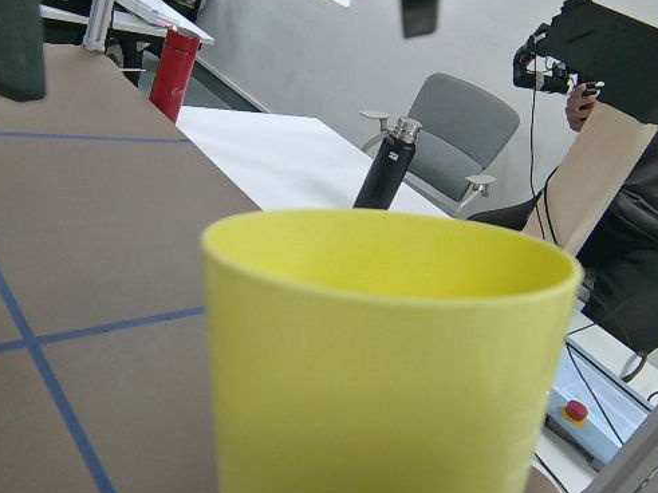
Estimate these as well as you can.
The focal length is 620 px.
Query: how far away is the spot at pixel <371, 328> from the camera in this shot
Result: About 115 mm
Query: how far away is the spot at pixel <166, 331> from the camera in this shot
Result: About 624 mm
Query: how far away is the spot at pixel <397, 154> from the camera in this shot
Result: About 1217 mm
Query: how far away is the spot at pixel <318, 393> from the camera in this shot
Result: About 122 mm
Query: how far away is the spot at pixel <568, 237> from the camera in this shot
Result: About 1247 mm
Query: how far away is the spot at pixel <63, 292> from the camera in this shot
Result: About 615 mm
